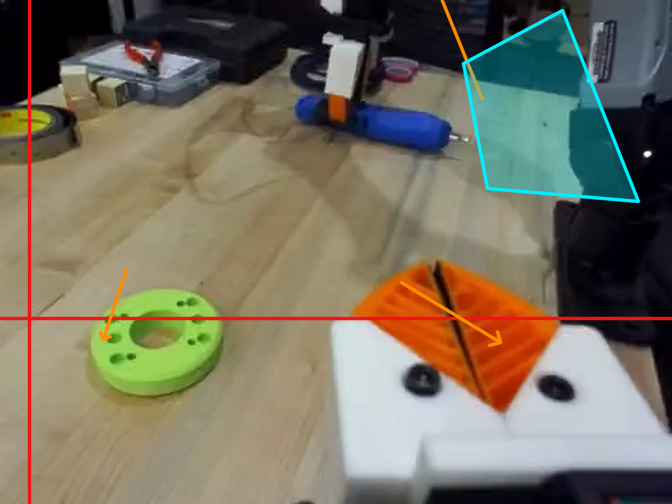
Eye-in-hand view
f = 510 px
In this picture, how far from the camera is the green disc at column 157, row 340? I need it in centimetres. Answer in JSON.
{"value_cm": 36.5}
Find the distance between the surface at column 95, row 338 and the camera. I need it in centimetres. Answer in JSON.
{"value_cm": 33.7}
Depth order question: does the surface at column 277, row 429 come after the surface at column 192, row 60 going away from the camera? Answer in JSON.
{"value": false}
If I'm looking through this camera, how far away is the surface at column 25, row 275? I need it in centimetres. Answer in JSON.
{"value_cm": 40.8}
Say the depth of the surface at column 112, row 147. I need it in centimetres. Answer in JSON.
{"value_cm": 59.6}
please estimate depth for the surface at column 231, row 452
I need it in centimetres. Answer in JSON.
{"value_cm": 30.3}
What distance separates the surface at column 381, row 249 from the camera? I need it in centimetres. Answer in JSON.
{"value_cm": 48.3}
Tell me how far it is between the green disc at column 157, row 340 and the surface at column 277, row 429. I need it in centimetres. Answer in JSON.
{"value_cm": 11.4}
